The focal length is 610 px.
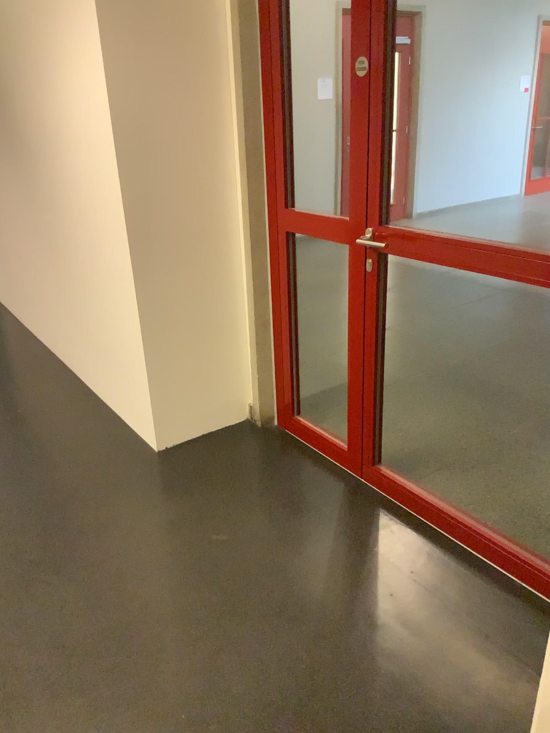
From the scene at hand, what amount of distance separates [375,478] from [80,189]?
6.16 ft

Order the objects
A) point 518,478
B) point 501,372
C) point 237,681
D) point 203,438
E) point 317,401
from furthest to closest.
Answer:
point 501,372
point 317,401
point 203,438
point 518,478
point 237,681

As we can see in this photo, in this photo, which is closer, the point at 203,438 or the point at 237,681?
the point at 237,681

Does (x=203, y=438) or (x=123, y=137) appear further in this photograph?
(x=203, y=438)

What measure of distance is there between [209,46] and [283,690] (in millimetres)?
2318

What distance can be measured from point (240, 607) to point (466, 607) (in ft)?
2.37

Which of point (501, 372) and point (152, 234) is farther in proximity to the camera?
point (501, 372)

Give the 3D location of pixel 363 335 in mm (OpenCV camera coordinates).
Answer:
(344, -90, 2326)

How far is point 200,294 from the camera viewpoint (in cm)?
280

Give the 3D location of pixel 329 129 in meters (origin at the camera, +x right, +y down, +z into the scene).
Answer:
(0.26, -1.08, 2.87)

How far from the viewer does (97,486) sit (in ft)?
8.69

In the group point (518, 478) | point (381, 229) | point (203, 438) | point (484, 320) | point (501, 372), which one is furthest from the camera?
point (484, 320)

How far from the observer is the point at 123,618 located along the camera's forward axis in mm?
1946

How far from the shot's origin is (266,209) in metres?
2.59

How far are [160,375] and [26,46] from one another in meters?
1.77

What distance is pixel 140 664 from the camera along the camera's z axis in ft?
5.83

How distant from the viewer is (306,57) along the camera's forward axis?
275 centimetres

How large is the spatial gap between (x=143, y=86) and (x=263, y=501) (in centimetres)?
171

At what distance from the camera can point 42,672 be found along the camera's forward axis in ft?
5.81

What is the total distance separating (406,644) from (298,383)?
69.4 inches

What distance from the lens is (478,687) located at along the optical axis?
167cm

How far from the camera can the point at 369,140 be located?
6.74ft

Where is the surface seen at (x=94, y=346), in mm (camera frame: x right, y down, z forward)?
(-952, -64, 3238)
